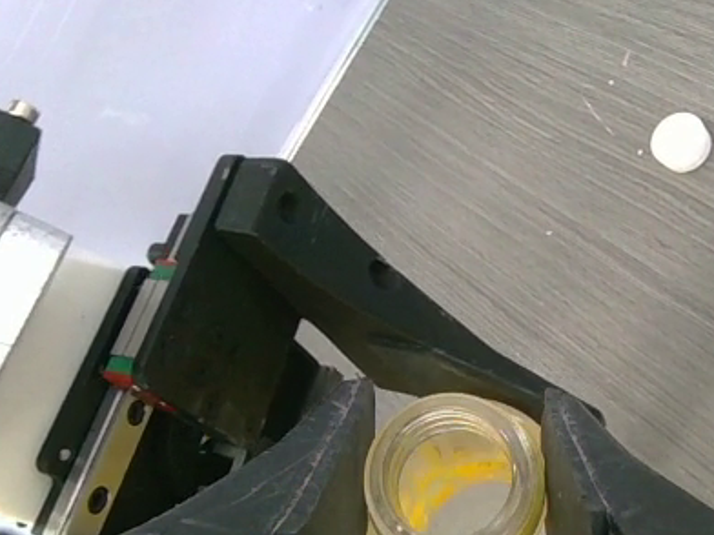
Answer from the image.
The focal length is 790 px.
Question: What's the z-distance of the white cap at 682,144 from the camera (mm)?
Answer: Maybe 437 millimetres.

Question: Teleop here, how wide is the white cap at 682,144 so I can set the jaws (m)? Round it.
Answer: Probably around 0.03 metres.

